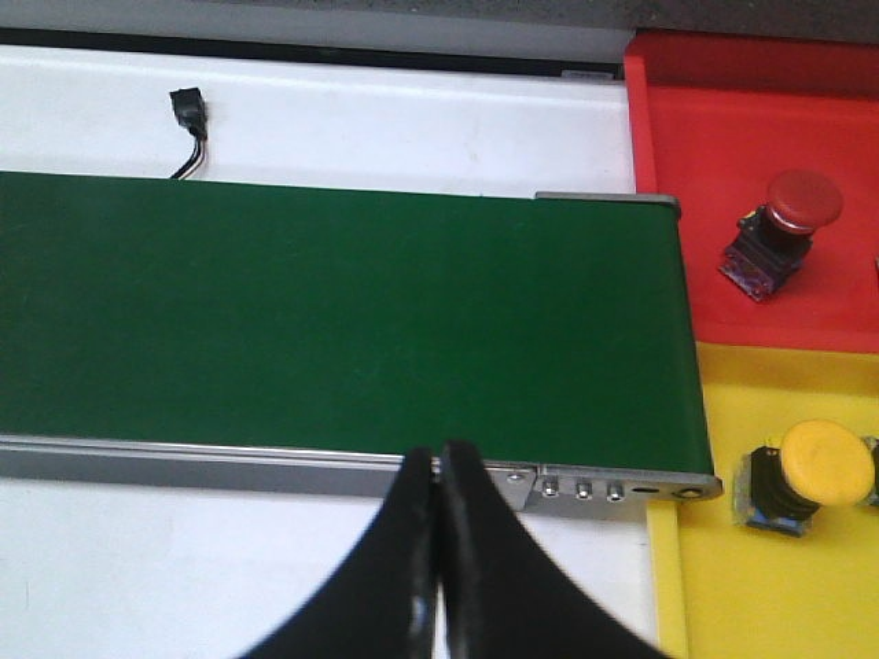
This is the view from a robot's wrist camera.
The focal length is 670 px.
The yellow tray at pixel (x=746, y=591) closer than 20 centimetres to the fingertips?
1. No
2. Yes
1.
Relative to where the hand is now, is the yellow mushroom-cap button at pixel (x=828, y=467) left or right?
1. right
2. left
1.
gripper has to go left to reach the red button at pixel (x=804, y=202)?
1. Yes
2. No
2.
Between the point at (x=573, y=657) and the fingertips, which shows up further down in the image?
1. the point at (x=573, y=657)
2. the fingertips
1.
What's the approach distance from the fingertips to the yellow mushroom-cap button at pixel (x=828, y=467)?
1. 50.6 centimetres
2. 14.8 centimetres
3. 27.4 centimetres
2.
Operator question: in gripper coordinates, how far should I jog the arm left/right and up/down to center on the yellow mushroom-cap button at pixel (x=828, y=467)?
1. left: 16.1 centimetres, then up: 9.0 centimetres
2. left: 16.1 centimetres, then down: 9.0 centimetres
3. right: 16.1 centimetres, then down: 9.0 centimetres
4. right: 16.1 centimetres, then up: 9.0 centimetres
3.
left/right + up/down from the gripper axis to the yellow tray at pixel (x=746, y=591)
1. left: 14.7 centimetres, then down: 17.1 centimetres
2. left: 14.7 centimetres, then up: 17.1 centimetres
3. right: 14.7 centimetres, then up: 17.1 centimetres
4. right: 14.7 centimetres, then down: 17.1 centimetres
4.
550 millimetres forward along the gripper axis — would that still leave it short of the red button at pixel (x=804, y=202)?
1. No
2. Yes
1.
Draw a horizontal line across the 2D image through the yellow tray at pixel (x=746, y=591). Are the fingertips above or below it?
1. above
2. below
1.
